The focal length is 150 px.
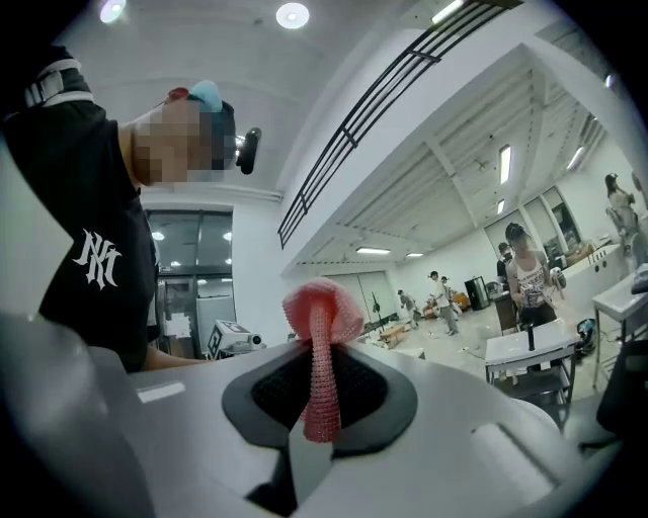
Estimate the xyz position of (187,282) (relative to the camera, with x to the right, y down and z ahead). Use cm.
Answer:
(-323.5, 51.7, 289.0)

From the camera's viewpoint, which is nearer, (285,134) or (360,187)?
(360,187)

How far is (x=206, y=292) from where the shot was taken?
305.5 centimetres

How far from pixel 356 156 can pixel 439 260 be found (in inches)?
221.65

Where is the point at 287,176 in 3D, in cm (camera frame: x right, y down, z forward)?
(-106.9, -243.9, 400.1)

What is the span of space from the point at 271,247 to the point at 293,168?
2282 millimetres

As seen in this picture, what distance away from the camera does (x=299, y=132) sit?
2.977 metres

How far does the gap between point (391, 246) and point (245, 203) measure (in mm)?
4537

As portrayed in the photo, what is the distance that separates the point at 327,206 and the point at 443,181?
2.150 m

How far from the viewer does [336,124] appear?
2313 millimetres

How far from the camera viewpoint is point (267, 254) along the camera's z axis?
12.881 ft

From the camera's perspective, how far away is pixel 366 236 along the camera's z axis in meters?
3.227

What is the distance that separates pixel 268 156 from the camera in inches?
135.18

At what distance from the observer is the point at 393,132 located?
47.40 inches

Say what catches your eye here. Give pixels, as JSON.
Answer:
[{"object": "cloth", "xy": [321, 345]}]

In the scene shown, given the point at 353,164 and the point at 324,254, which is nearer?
the point at 353,164

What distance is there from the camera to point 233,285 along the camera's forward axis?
10.527 feet

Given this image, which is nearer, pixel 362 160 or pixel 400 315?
pixel 362 160
